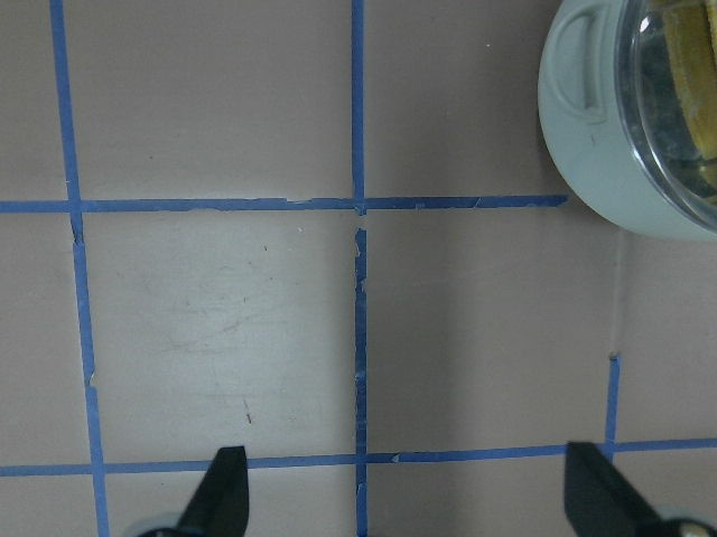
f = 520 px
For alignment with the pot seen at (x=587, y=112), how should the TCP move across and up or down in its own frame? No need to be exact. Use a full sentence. It's 0.13 m right and 0.14 m up in the gripper's frame.
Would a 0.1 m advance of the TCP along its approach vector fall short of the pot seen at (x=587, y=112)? yes
